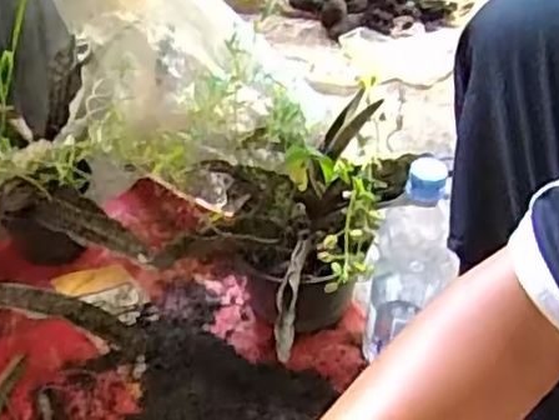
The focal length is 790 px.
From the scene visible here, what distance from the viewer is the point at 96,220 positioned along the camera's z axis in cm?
82.3

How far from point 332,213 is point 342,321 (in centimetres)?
13.4

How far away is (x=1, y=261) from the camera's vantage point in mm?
863

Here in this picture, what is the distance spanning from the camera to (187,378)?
79.0cm

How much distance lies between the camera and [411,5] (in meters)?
1.360

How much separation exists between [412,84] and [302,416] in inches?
24.23

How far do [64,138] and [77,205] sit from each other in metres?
0.095

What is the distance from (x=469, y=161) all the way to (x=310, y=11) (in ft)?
2.763

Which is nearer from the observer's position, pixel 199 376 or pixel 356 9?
pixel 199 376

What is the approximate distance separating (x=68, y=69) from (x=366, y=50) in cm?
46.8

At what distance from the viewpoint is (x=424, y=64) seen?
47.88 inches

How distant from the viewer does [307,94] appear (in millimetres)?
1147

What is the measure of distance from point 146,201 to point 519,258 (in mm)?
644

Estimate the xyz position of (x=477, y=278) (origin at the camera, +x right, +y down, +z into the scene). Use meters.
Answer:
(0.107, 0.037, 0.427)

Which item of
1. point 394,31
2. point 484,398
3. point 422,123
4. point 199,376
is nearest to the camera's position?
point 484,398

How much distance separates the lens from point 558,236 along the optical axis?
38.6cm

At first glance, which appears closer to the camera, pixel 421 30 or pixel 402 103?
pixel 402 103

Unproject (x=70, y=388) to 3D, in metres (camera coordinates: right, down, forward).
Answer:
(-0.207, 0.176, 0.792)

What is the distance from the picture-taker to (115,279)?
0.907m

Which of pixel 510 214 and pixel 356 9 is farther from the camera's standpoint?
pixel 356 9

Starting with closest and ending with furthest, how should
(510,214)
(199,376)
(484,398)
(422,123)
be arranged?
(484,398) → (510,214) → (199,376) → (422,123)

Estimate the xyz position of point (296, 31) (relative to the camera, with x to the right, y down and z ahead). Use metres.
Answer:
(0.028, -0.290, 1.294)

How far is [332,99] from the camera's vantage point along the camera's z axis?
3.800 feet
